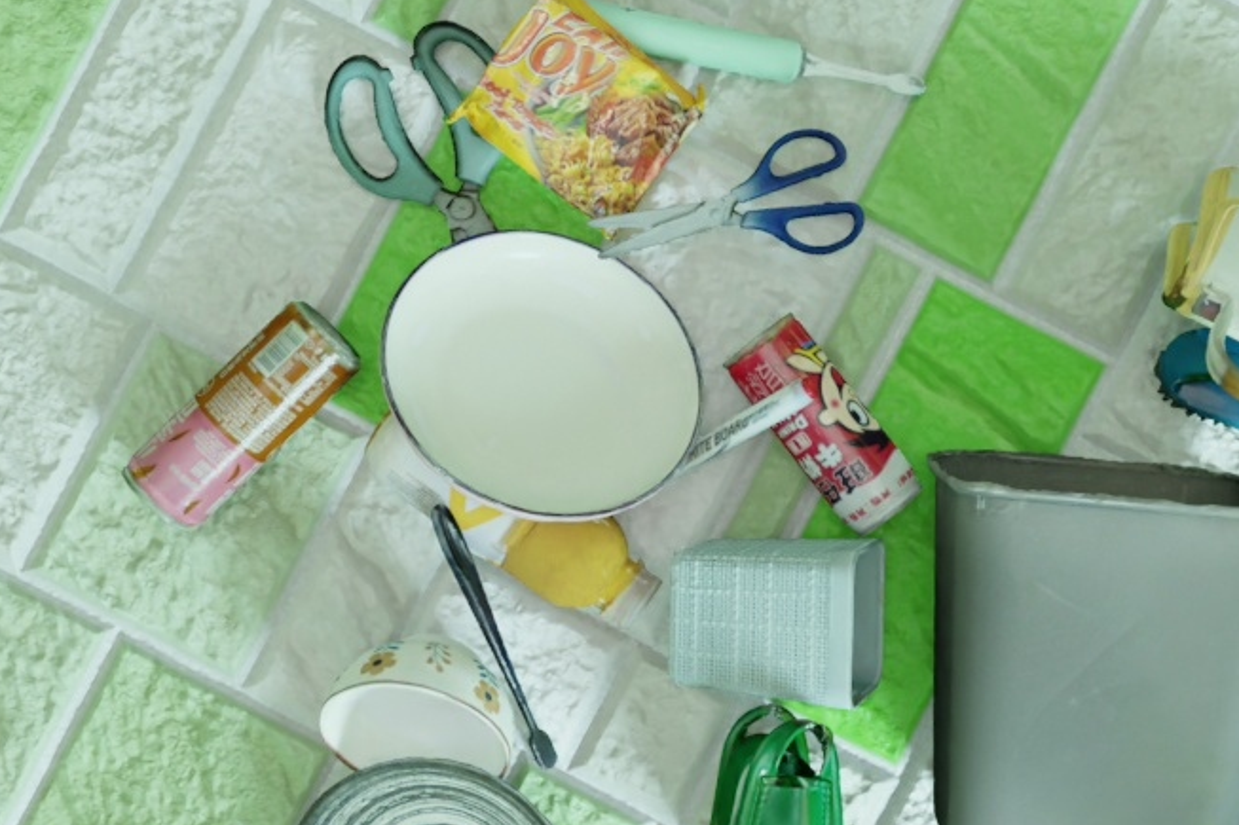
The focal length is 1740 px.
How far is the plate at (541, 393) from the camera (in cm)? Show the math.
Endpoints: (381, 374), (699, 374)
Actual span: about 18.6 cm
Apparent span = 699 - 381 = 318 px
Distance = focal length * actual span / apparent span = 1740 * 18.6 / 318 = 101.8 cm
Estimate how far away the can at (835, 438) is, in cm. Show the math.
Endpoints: (756, 339), (894, 516)
Actual span: about 13.4 cm
Apparent span = sqrt((894 - 756)^2 + (516 - 339)^2) = 224 px
Distance = focal length * actual span / apparent span = 1740 * 13.4 / 224 = 104.1 cm
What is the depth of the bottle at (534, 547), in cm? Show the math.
Endpoints: (367, 460), (663, 596)
Actual span: about 19.3 cm
Apparent span = sqrt((663 - 367)^2 + (596 - 460)^2) = 326 px
Distance = focal length * actual span / apparent span = 1740 * 19.3 / 326 = 103.0 cm
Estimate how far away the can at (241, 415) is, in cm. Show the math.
Endpoints: (152, 503), (334, 326)
Actual span: about 15.1 cm
Apparent span = sqrt((334 - 152)^2 + (503 - 326)^2) = 254 px
Distance = focal length * actual span / apparent span = 1740 * 15.1 / 254 = 103.4 cm
